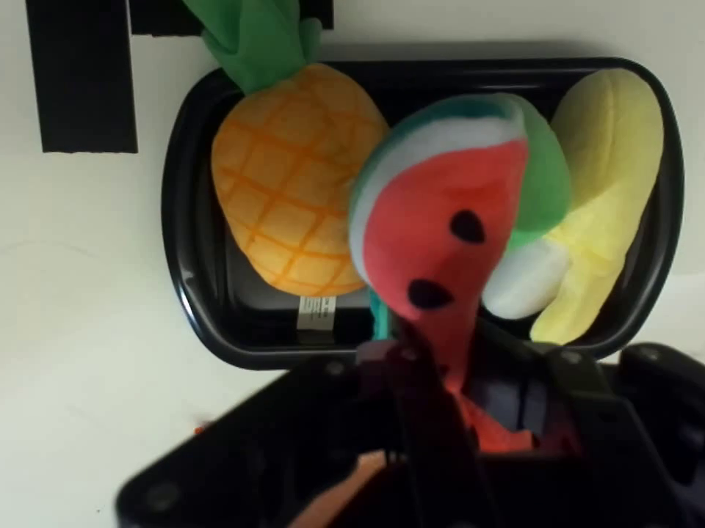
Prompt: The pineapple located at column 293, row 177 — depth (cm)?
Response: 21.1 centimeters

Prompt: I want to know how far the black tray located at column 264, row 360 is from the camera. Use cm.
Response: 28.8 centimeters

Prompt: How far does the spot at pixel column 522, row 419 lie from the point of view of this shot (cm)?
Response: 10.3 centimeters

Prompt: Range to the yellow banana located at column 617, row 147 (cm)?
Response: 23.1 centimeters

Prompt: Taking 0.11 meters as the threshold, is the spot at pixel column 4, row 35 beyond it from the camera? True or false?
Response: true

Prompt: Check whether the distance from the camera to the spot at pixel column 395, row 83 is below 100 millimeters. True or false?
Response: false

